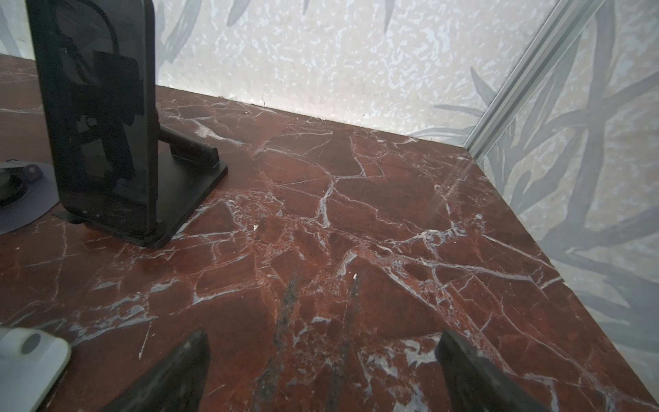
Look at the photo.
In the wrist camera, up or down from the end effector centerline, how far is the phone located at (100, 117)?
About 7.0 cm up.

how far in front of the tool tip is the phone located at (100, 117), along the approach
The phone located at (100, 117): 9.1 cm.

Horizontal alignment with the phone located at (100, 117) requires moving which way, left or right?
Left, I think.

